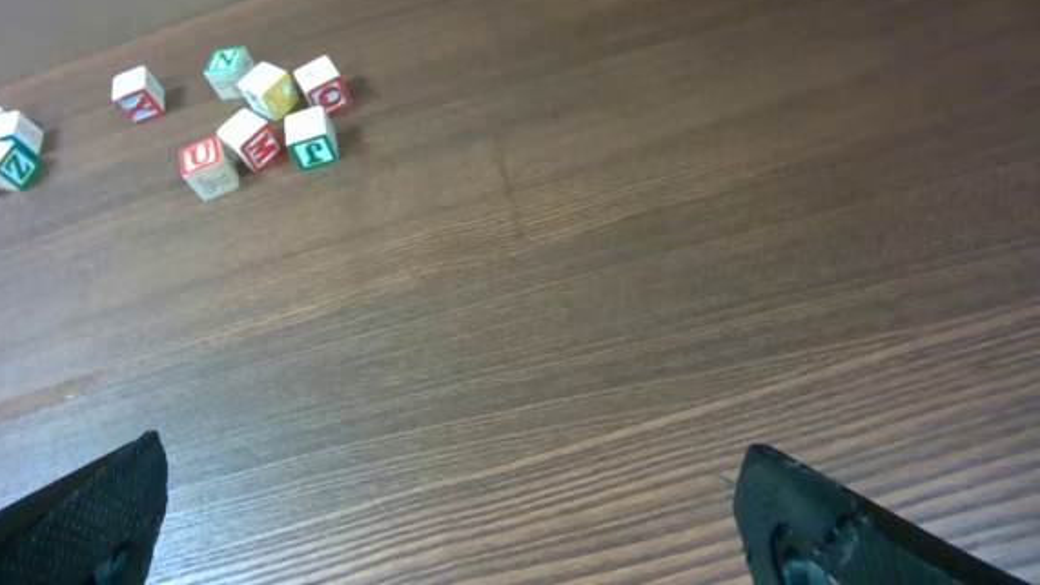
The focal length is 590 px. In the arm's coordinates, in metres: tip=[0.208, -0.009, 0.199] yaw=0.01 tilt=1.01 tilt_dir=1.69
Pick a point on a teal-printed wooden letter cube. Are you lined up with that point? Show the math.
Teal-printed wooden letter cube: pixel (308, 130)
Going straight down, the gripper lands at: (536, 575)
Error right in the picture ~ -0.139 m
Error up in the picture ~ 0.277 m
Picture right, in the arm's axes = (cos(yaw), sin(yaw)) = (cos(0.01), sin(0.01)) = (1.000, 0.010)
Picture up, in the arm's axes = (-sin(yaw), cos(yaw)) = (-0.010, 1.000)
Move = error right * picture right + error up * picture up = -0.139 * (1.000, 0.010) + 0.277 * (-0.010, 1.000) = (-0.142, 0.276) m
Target = tip + move = (0.208, -0.009) + (-0.142, 0.276) = (0.066, 0.267) m
Length of the move = sqrt((-0.142)**2 + 0.276**2) = 0.310 m
Lined up (within 0.02 m)? 0.310 >= 0.02, so no
